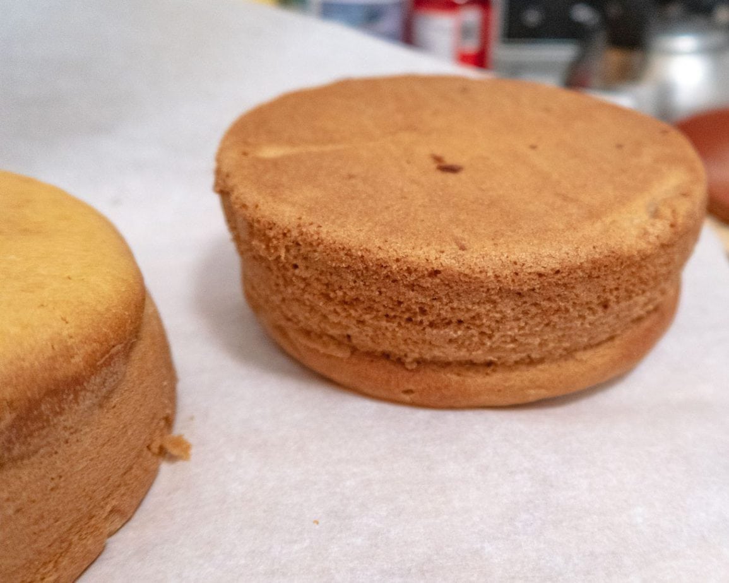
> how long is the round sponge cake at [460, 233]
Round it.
15 centimetres
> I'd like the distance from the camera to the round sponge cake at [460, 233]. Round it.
32 centimetres
